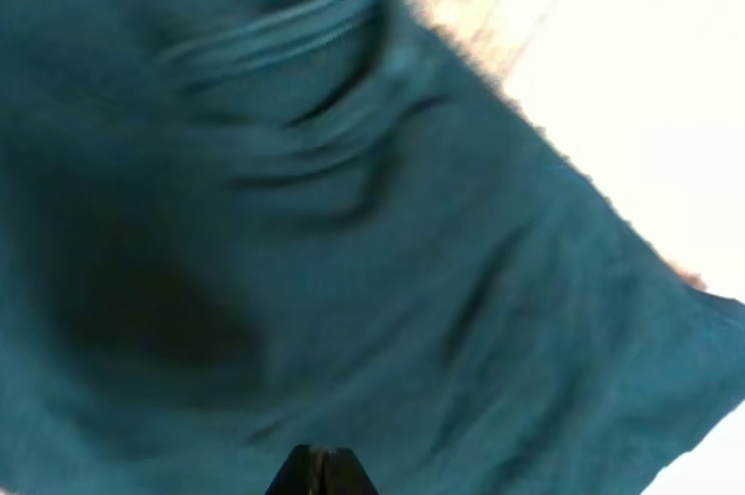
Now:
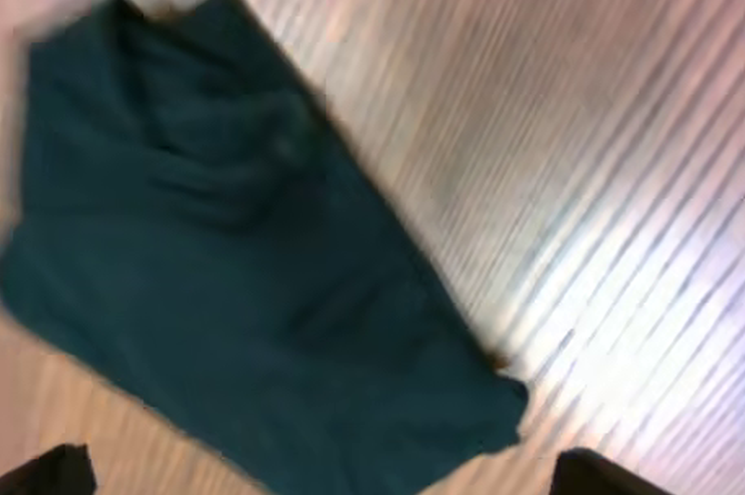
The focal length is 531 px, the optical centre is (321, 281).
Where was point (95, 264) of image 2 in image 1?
out of view
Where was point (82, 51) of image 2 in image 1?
out of view
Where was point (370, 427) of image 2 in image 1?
[253, 335]
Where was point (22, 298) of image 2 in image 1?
out of view
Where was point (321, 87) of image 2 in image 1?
out of view
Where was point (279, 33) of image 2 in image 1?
out of view
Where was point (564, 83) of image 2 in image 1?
out of view
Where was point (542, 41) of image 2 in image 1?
out of view
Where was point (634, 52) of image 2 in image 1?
out of view
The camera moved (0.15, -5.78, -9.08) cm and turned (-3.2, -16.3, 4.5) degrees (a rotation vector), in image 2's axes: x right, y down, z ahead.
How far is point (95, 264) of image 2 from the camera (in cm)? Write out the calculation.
In image 1: out of view, so can't triangulate
Estimated depth ~ 21.3 cm
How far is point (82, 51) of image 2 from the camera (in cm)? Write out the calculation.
In image 1: out of view, so can't triangulate
Estimated depth ~ 18.2 cm
